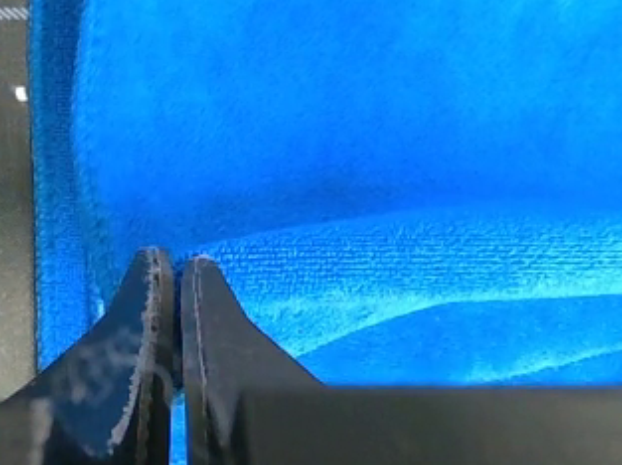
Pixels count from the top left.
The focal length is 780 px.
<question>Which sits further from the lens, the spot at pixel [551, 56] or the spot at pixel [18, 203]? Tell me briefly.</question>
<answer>The spot at pixel [551, 56].</answer>
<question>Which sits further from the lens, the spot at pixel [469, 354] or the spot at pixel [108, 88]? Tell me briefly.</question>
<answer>The spot at pixel [469, 354].</answer>
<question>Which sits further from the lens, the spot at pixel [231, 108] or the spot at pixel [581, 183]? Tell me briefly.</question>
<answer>The spot at pixel [581, 183].</answer>
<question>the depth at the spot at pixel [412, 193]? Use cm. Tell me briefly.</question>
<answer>Looks like 23.6 centimetres.</answer>
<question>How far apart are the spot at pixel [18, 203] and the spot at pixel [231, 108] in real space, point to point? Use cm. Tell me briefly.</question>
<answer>Somewhere around 6.2 centimetres.</answer>
